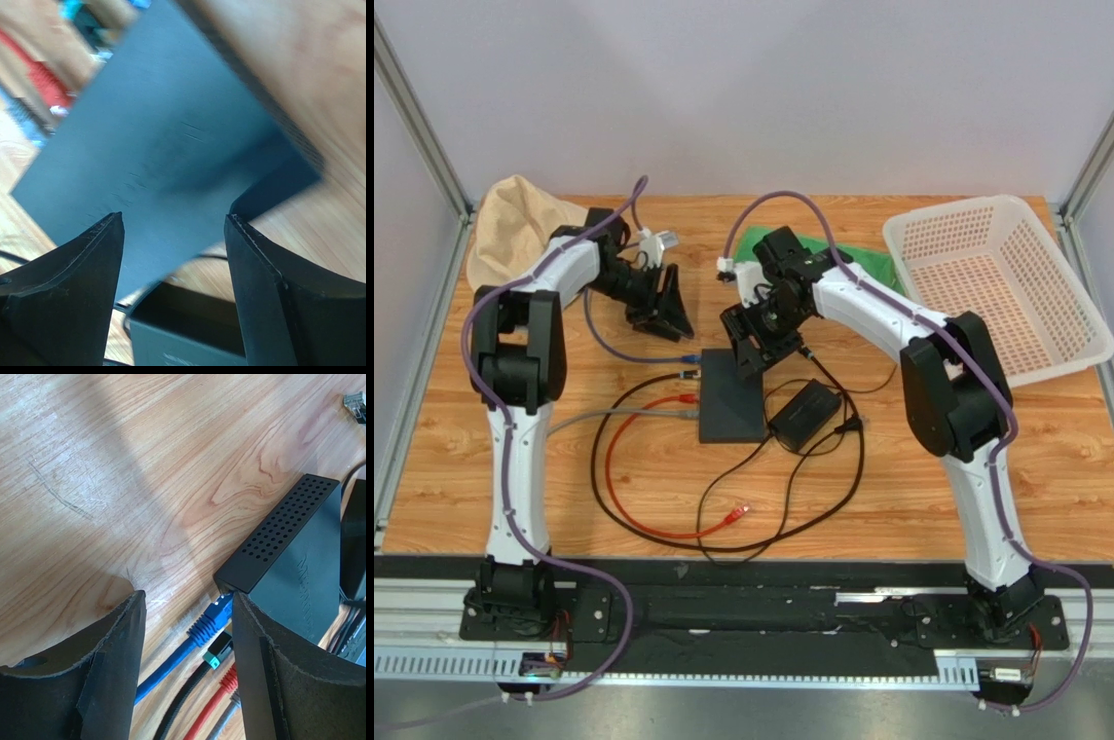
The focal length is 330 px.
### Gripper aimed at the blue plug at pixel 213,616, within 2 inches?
yes

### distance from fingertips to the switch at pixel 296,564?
3.4 inches

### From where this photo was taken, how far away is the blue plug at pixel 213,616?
6.9 inches

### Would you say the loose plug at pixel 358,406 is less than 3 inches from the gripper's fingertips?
no

